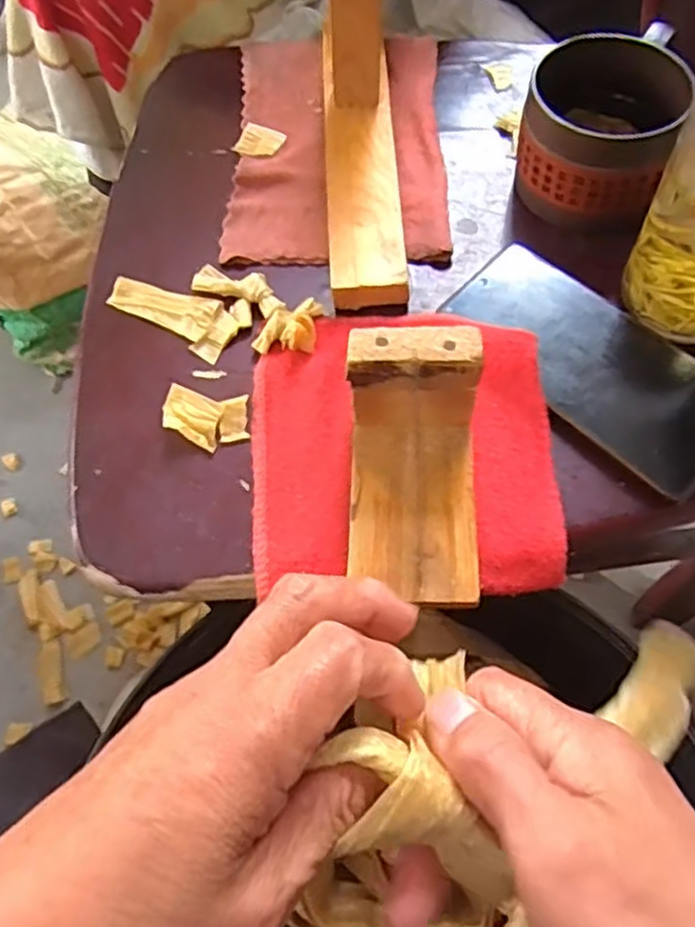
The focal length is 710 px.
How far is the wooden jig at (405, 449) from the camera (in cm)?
31.9
